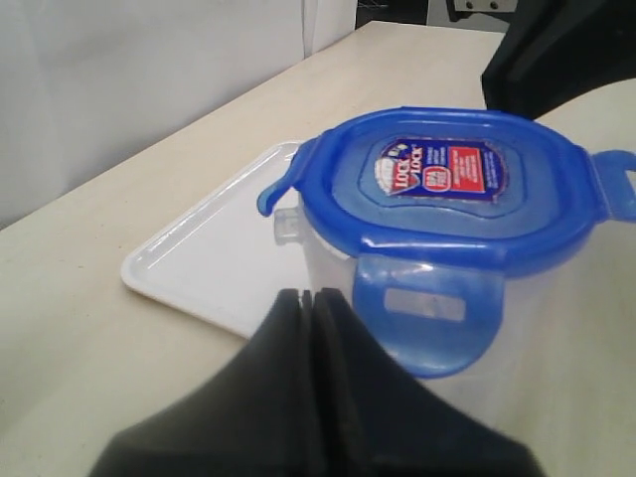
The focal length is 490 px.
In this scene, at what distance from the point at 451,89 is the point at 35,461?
0.61 meters

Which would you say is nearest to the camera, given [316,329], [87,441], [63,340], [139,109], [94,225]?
[316,329]

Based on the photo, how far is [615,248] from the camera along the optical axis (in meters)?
0.38

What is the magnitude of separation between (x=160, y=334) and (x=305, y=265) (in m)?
0.11

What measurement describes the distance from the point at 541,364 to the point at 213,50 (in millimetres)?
516

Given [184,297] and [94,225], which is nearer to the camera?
[184,297]

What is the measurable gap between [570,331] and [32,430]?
1.069ft

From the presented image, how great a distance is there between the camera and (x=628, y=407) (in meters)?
0.27

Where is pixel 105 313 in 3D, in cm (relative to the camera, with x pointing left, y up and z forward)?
(14.7, -6.8, 34.5)

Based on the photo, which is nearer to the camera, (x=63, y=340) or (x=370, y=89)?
(x=63, y=340)

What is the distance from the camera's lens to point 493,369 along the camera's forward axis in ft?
0.97

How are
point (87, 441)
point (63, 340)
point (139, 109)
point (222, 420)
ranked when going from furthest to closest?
point (139, 109)
point (63, 340)
point (87, 441)
point (222, 420)

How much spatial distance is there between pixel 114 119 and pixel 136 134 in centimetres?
3.5

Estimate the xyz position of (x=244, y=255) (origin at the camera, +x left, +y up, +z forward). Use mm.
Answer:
(57, -31, 389)

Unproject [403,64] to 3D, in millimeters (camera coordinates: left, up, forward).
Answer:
(-136, 238, 766)

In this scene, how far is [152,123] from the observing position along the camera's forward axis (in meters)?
0.57

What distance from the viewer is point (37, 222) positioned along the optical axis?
447mm

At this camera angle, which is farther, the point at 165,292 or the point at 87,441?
the point at 165,292

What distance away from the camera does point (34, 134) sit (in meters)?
0.45

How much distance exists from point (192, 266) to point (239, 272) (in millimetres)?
39

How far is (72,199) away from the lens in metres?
0.48

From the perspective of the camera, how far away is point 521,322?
1.065 ft

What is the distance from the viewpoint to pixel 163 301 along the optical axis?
1.133 feet
